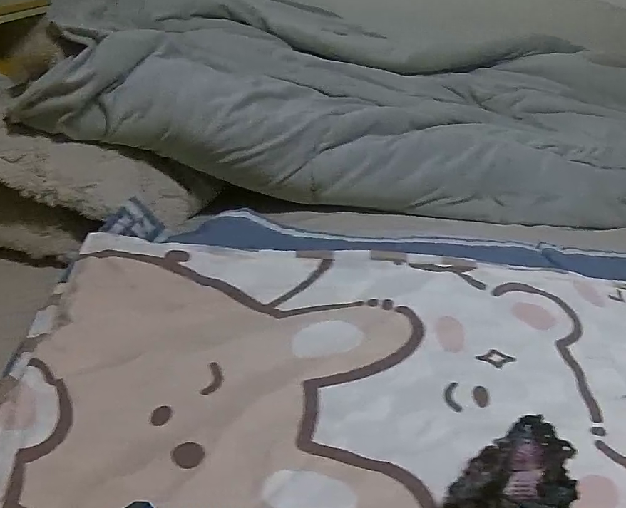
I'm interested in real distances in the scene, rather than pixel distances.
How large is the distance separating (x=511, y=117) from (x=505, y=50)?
224mm

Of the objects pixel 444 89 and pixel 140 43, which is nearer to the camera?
pixel 140 43

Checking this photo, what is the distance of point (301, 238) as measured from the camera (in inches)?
24.79

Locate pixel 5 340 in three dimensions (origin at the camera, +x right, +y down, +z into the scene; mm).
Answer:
(-318, 72, 479)

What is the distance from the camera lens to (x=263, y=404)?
0.408m

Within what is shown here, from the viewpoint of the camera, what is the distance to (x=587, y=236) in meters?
0.752

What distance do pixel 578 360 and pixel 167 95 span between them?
57.0 cm

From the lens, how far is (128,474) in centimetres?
33.5

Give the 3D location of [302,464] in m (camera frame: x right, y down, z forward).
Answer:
(-0.008, 0.148, 0.355)

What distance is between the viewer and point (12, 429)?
1.111 ft

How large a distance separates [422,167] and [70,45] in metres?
0.515

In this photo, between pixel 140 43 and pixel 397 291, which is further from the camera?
pixel 140 43

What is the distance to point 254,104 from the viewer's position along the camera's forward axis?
0.706 meters

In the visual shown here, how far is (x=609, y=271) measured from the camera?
0.639 metres

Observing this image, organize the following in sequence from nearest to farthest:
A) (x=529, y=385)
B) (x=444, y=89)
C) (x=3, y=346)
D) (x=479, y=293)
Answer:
(x=529, y=385)
(x=3, y=346)
(x=479, y=293)
(x=444, y=89)

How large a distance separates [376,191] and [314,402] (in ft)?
1.319

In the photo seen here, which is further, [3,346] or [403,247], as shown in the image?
[403,247]

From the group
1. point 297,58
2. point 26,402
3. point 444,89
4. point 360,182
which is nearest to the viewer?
point 26,402

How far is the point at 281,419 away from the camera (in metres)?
0.394

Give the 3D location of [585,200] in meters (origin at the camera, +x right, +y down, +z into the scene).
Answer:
(0.432, -0.106, 0.778)

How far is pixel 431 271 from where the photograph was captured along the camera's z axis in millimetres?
570

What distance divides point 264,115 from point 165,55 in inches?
6.58

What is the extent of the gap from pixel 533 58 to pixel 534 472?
101.8cm
